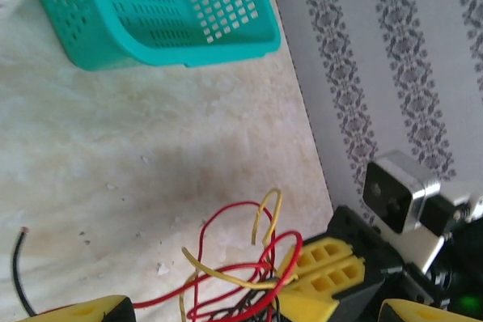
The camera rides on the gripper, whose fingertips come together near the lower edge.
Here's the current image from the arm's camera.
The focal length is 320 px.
| the teal basket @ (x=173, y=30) from fingertips, gripper axes | left 10 cm; up 9 cm; forward 38 cm |
